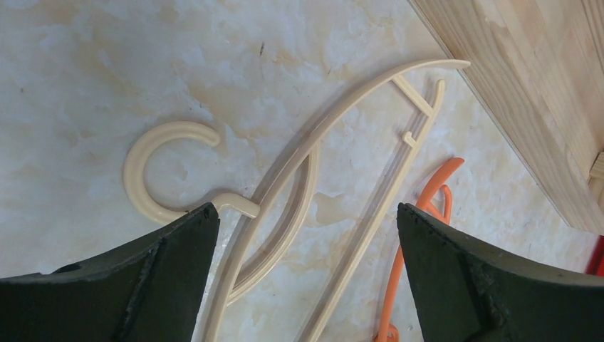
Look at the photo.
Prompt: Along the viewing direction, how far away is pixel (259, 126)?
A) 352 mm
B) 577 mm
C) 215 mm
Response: C) 215 mm

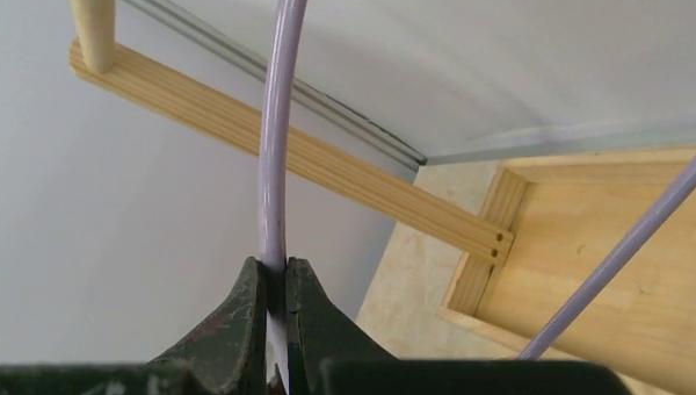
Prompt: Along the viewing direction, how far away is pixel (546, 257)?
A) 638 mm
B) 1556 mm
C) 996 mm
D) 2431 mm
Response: A) 638 mm

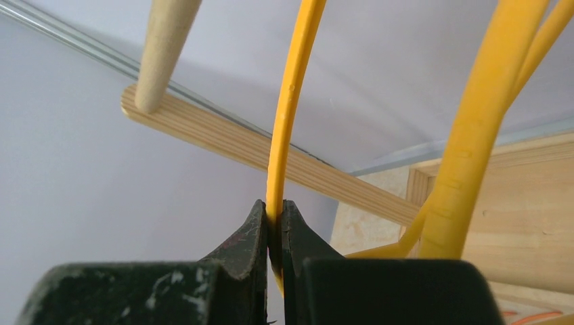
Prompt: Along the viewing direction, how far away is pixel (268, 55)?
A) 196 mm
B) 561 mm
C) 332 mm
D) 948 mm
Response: B) 561 mm

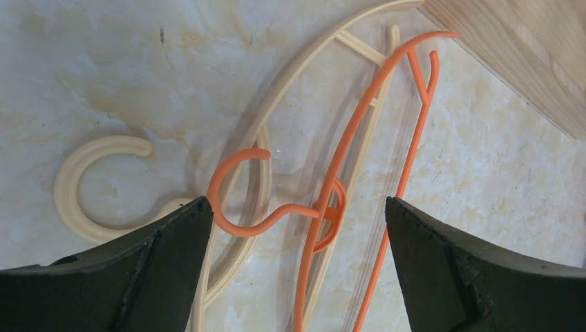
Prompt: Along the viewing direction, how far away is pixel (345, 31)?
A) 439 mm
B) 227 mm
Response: B) 227 mm

